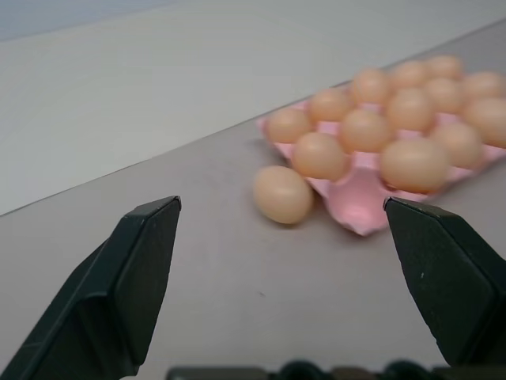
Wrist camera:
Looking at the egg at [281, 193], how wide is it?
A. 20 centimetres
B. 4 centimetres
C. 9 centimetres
B
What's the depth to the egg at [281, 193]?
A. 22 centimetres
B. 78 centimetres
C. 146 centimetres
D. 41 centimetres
A
